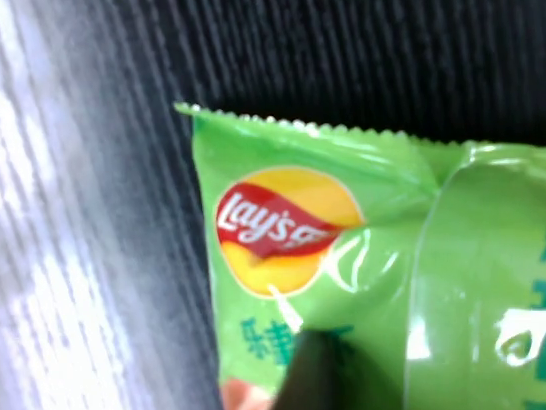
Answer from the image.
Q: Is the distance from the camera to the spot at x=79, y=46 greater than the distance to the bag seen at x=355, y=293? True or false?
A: true
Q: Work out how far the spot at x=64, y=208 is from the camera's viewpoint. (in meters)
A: 0.14 m.
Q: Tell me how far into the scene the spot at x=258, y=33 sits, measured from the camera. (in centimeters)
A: 13 cm from the camera.
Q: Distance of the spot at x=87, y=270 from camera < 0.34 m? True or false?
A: true
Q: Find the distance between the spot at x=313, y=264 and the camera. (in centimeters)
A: Depth: 11 cm.
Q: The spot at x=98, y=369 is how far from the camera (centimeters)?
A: About 16 cm from the camera.
